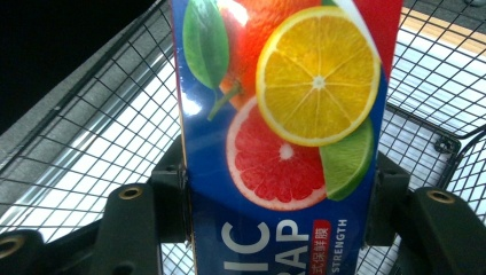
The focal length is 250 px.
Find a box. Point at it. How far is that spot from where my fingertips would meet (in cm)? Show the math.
Where the fingertips would meet: pixel (262, 151), depth ≈ 11.2 cm
Box: pixel (284, 61), depth ≈ 5.4 cm
Ahead = object depth - fingertip depth = 5.4 - 11.2 = -5.8 cm
Right of the fingertips ≈ 0.0 cm
Down from the fingertips ≈ -2.3 cm
Total distance = sqrt(ahead^2 + right^2 + down^2) = sqrt((-5.8)^2 + 0.0^2 + (-2.3)^2) = 6.2 cm
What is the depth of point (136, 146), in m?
0.286
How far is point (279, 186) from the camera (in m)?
0.061
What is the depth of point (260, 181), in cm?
6.0
